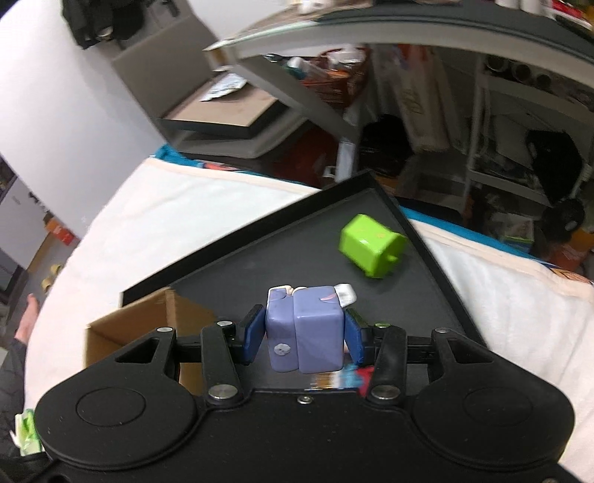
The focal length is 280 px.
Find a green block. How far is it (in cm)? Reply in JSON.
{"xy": [374, 247], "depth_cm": 25.8}
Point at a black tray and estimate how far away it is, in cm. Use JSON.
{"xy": [291, 247], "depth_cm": 34.6}
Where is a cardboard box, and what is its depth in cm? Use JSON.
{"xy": [163, 307], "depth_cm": 24.6}
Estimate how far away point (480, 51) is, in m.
0.155
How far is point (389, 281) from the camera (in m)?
0.287
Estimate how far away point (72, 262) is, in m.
0.546
